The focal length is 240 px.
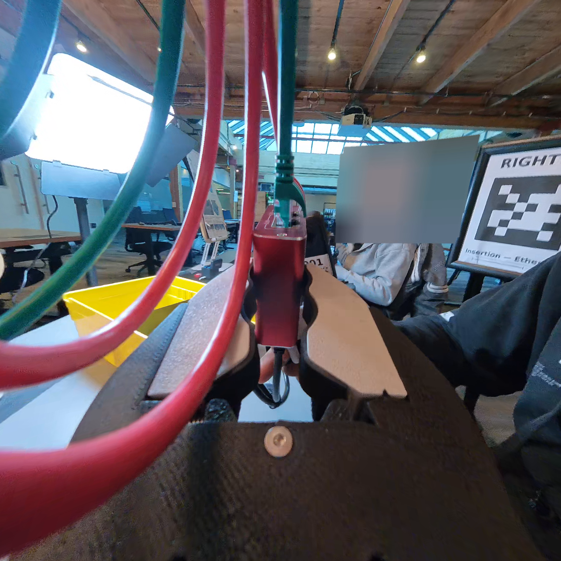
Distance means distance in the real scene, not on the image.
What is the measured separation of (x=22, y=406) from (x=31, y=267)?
2.133 meters

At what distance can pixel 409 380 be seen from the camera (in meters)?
0.067

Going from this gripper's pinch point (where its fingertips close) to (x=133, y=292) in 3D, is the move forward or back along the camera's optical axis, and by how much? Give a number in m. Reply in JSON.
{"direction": "forward", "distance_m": 0.389}

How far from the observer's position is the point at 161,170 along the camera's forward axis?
66.7 cm

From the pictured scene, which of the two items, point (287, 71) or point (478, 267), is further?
point (478, 267)

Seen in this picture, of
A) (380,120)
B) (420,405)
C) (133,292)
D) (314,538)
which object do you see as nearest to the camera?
(314,538)

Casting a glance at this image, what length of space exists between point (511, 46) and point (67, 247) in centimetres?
565.0

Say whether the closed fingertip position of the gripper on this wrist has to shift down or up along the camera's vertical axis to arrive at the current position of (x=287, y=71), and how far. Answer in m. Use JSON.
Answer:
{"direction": "up", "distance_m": 0.062}

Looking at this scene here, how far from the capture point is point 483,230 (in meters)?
0.594

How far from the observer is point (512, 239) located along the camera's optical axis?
21.63 inches

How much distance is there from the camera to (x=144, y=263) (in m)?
3.652

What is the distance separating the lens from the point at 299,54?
3587 mm

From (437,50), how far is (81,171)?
4879 millimetres

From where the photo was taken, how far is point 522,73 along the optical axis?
359.5cm

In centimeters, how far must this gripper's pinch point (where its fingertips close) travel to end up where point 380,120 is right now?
549.8

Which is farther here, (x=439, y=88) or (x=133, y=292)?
(x=439, y=88)

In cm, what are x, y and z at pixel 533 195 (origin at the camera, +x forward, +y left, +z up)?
(51.5, -55.4, 18.7)

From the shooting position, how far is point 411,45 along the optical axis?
10.735 feet

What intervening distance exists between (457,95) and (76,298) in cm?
606.8

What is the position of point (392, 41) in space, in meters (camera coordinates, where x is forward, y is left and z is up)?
(3.223, -1.531, 3.275)

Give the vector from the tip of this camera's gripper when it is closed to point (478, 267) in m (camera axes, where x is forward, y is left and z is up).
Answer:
(0.464, -0.511, 0.024)

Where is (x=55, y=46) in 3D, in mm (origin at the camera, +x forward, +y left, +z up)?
(3347, 3197, 3322)

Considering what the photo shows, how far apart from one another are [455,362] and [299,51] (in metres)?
4.757

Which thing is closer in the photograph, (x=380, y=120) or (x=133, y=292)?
(x=133, y=292)

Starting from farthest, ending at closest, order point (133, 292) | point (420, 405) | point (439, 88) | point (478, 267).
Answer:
point (439, 88)
point (478, 267)
point (133, 292)
point (420, 405)

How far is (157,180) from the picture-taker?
0.691 m

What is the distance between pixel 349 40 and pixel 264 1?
466.1 cm
